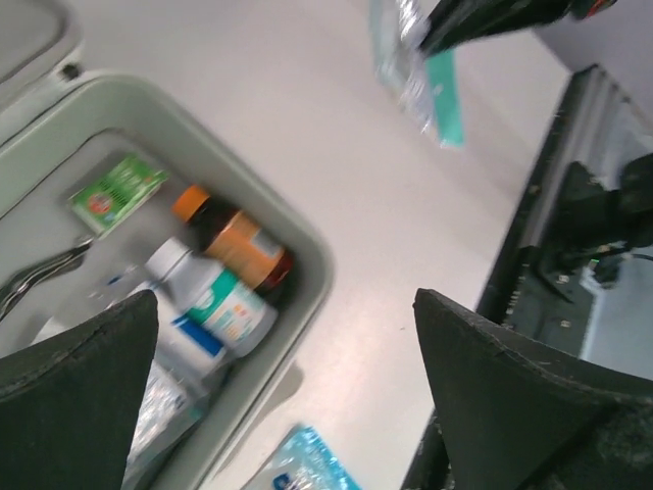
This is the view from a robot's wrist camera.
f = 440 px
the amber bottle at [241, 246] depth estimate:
32.8 cm.
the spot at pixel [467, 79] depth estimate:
57.8 cm.
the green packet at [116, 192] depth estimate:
31.5 cm.
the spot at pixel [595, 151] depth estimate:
66.4 cm.
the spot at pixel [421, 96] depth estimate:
25.4 cm.
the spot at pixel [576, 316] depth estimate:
55.6 cm.
